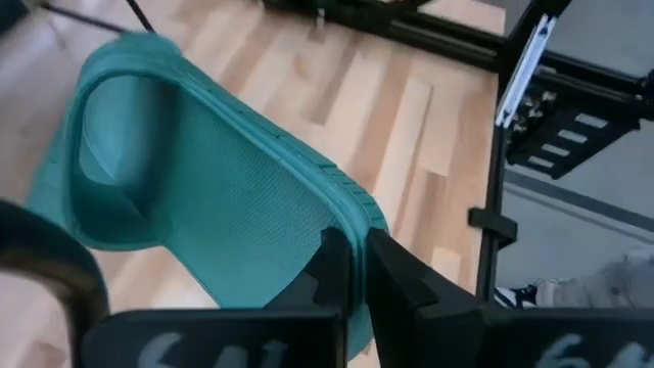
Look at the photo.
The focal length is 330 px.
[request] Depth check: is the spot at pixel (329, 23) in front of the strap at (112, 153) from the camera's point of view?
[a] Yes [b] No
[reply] [b] No
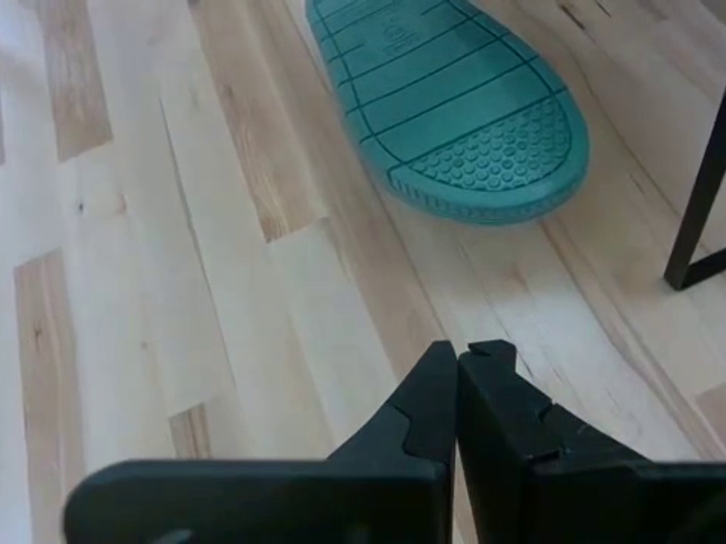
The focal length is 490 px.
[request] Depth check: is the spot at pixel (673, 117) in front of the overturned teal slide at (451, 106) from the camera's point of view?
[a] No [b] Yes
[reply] [a] No
